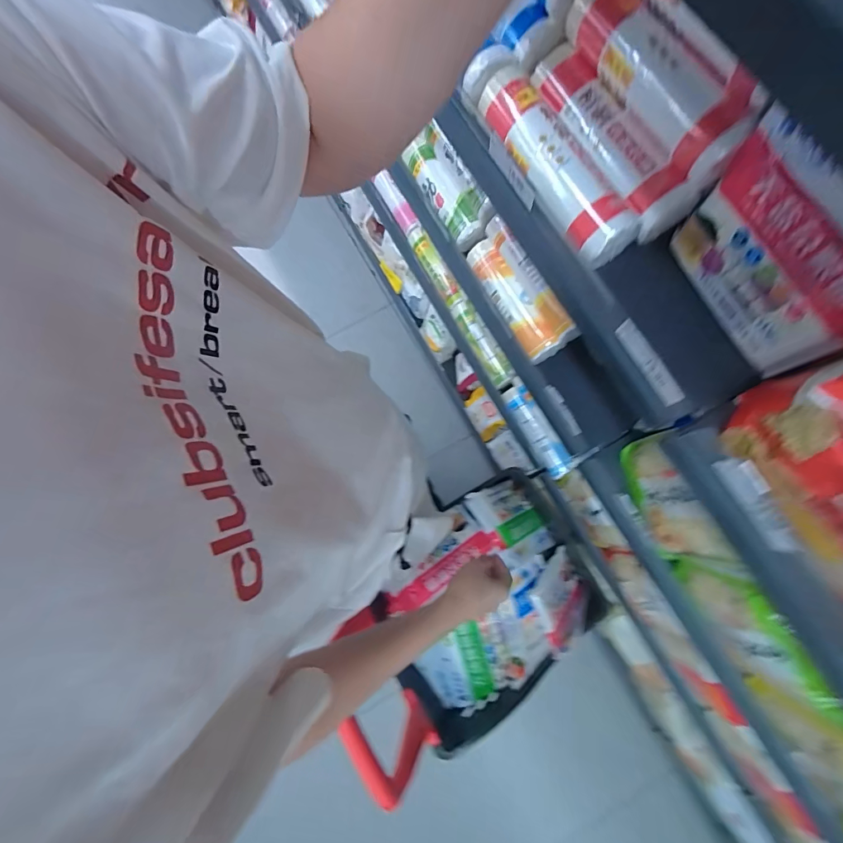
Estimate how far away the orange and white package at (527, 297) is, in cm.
72.0
